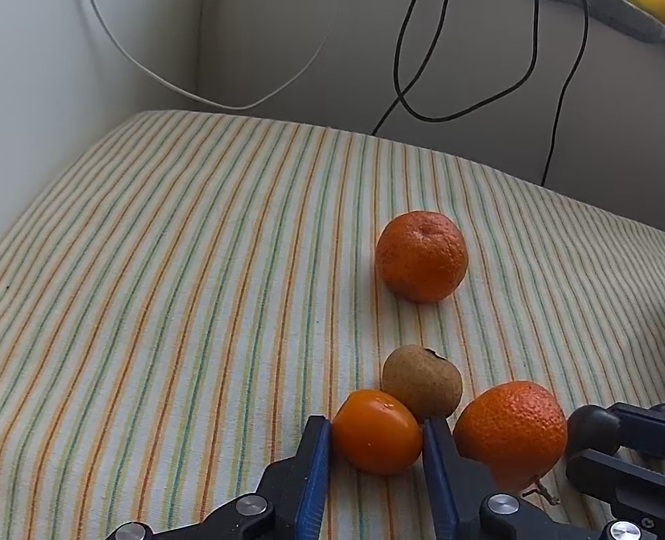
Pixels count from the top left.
I'm wondering how far point (462, 488) is from point (457, 511). (Unit: centimetres) Just the number. 0.8
I'm wondering how far point (297, 47) is from point (409, 450). (Unit: centimetres) Just the number. 37.3
I'm wondering how far point (404, 483) is from point (258, 230). (Unit: centimetres) Just the number. 12.7
Please compare point (81, 384) and point (462, 488) and say which is nearer to the camera. point (462, 488)
